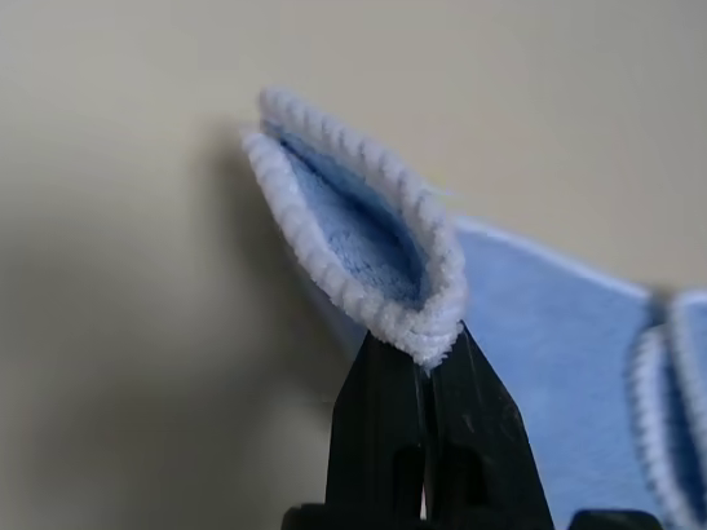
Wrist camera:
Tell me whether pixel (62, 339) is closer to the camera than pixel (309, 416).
yes
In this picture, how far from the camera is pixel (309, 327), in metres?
roughly 0.185 metres
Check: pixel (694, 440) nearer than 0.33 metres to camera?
yes
